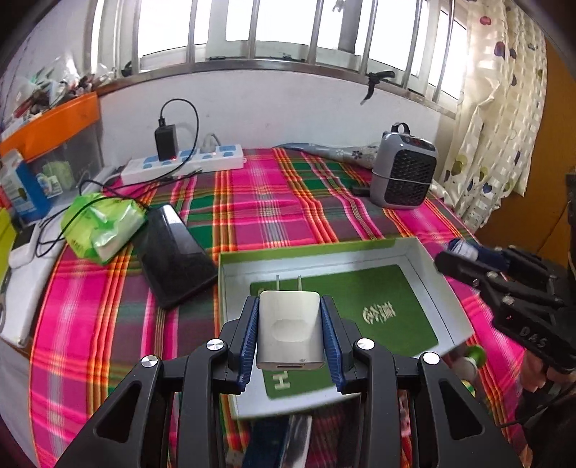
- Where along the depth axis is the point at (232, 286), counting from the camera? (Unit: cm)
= 21.7
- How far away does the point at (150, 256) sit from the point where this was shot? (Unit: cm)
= 22.1
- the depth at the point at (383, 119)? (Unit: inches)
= 19.4
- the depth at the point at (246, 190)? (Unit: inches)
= 13.6
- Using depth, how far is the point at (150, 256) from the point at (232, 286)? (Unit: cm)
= 10.7
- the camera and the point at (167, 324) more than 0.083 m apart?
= yes
